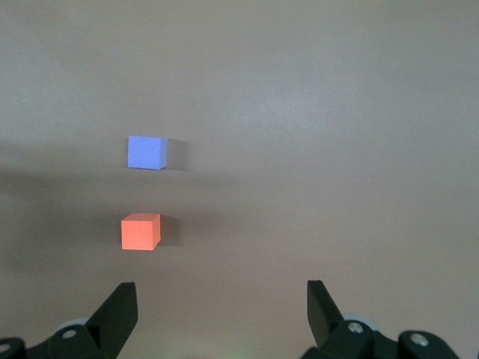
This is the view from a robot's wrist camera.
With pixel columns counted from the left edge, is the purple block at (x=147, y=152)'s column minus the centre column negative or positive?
negative
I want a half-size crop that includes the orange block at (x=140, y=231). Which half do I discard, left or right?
right
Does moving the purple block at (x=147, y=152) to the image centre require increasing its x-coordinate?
yes
